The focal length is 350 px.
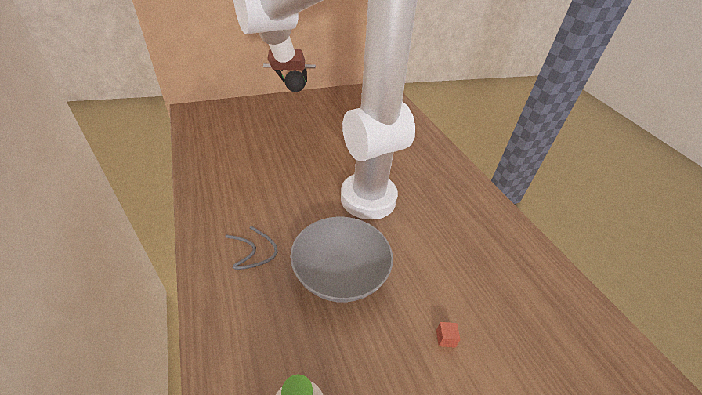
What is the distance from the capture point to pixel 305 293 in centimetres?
60.3

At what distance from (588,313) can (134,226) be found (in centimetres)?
194.8

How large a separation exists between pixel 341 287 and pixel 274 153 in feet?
1.371

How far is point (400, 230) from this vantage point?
2.376ft

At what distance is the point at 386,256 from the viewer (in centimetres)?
62.1

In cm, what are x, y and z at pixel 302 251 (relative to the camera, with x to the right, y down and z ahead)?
(-8.6, 9.6, 63.1)

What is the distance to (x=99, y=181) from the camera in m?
1.044

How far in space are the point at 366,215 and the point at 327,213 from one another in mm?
82

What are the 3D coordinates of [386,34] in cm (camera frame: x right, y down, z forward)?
(5.2, -23.8, 51.4)

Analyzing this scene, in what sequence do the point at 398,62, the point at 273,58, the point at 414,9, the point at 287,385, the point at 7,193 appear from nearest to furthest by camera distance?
1. the point at 287,385
2. the point at 414,9
3. the point at 398,62
4. the point at 7,193
5. the point at 273,58

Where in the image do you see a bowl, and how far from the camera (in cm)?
(341,259), 65.6 cm

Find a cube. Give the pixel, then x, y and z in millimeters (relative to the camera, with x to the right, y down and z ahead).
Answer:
(448, 335), at (149, 210, 538)

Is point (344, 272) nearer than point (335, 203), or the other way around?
point (344, 272)

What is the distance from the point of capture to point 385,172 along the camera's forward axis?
27.21 inches

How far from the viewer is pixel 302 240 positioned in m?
0.632

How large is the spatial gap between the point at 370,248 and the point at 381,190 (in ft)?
0.428

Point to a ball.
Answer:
[294,81]

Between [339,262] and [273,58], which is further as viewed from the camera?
[273,58]

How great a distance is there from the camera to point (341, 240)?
0.672 m

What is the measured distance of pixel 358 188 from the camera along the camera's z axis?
72.4cm
